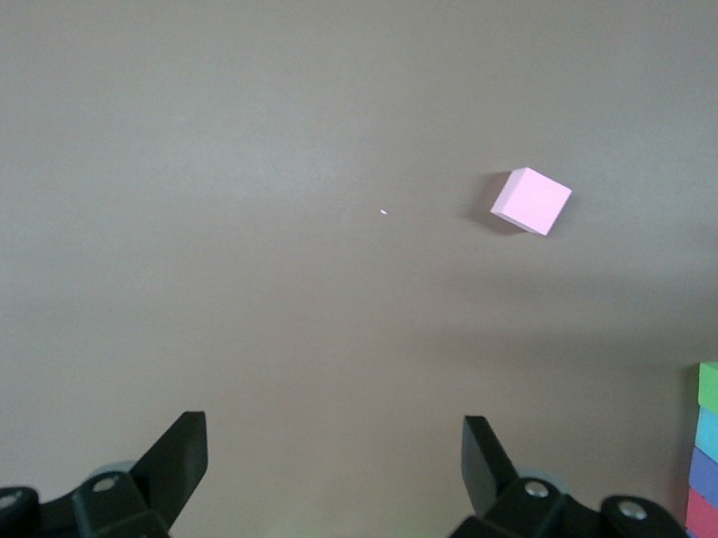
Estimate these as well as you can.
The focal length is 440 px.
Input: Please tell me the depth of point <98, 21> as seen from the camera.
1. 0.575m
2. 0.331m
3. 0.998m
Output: 1.
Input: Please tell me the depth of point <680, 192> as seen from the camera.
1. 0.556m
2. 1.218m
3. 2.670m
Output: 1.
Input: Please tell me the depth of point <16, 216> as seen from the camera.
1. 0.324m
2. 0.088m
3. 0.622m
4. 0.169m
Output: 3.
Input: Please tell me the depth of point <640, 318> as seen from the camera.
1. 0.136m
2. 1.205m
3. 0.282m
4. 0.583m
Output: 4.
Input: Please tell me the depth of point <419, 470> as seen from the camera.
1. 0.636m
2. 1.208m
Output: 1.
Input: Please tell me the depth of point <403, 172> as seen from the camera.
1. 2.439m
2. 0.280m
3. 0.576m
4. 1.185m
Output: 3.
